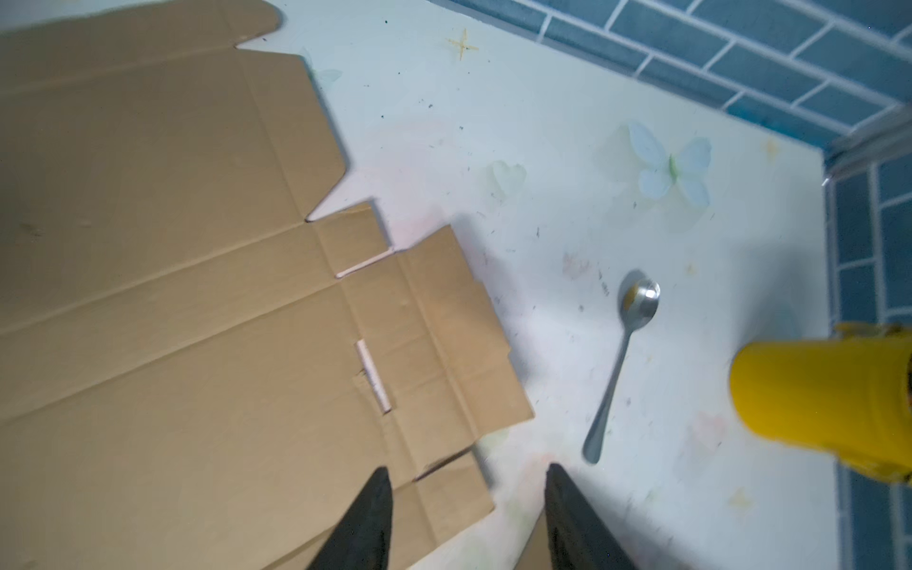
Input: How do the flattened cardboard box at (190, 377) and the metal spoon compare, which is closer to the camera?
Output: The flattened cardboard box
